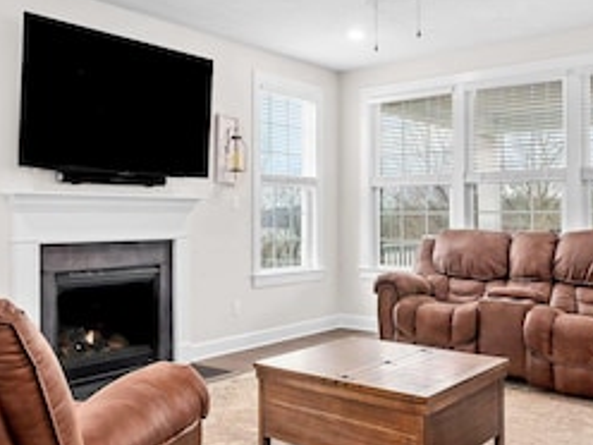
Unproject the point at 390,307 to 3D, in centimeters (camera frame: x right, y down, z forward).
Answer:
(69, 65, 500)

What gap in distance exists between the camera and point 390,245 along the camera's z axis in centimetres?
677

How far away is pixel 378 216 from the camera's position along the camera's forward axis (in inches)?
269

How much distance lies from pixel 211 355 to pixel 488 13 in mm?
3402

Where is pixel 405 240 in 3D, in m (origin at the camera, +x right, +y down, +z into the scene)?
(1.06, 0.20, 6.69)

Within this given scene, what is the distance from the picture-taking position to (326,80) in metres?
6.83

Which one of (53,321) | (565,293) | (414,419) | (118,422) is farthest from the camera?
(565,293)

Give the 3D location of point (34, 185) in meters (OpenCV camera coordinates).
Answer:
(-1.72, -0.23, 4.18)

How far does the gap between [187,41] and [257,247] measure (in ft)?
6.00

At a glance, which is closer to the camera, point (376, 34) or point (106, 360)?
point (106, 360)

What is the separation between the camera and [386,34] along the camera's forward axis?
5674 millimetres

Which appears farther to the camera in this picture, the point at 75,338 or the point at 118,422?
the point at 75,338

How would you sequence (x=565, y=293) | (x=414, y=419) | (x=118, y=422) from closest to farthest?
1. (x=118, y=422)
2. (x=414, y=419)
3. (x=565, y=293)

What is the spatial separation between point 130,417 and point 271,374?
152cm

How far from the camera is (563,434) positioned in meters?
3.53

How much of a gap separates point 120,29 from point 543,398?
12.6 ft

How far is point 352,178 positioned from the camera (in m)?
6.94

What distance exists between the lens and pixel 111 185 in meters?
4.61

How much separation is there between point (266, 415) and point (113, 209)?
2.09 meters

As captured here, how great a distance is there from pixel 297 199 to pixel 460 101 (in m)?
1.75

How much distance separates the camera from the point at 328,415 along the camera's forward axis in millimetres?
2865

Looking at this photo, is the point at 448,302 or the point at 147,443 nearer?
the point at 147,443

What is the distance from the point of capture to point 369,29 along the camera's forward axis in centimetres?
553
